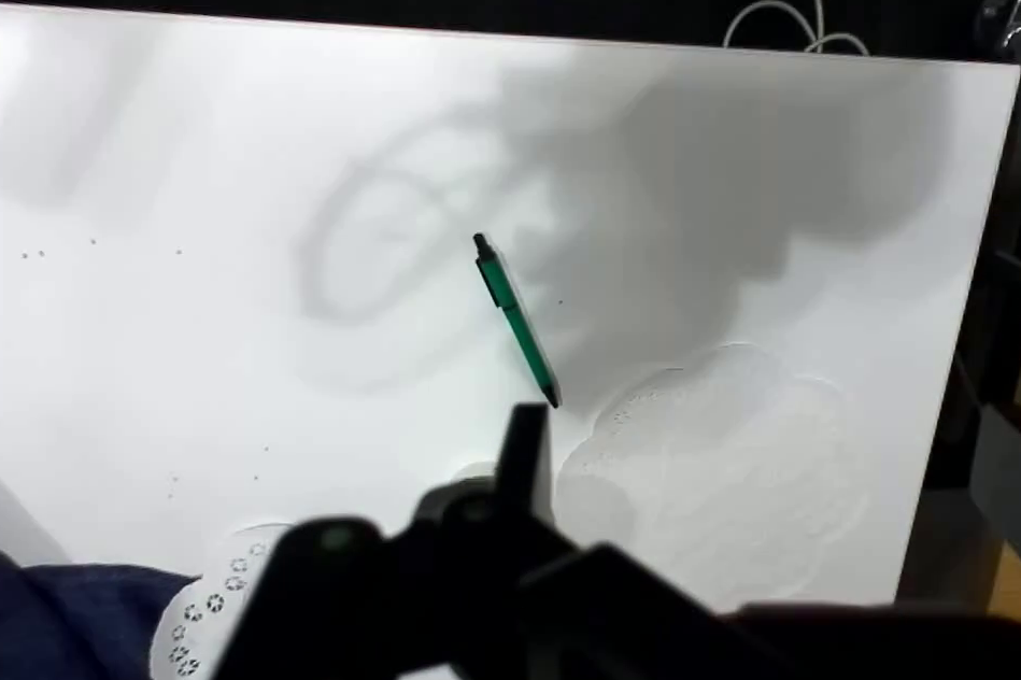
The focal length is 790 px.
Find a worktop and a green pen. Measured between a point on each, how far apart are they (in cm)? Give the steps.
Worktop: pixel (239, 383), depth ~ 55.0 cm
Green pen: pixel (515, 320), depth ~ 54.8 cm
Gap across the image ~ 19.7 cm
Depth gap = 55.0 - 54.8 = 0.2 cm
Distance = sqrt(gap across the image**2 + depth gap**2) = sqrt(19.7**2 + 0.2**2) = 19.7 cm
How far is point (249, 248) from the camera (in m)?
0.511
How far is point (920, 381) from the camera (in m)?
0.619
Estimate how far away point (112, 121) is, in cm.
46.9
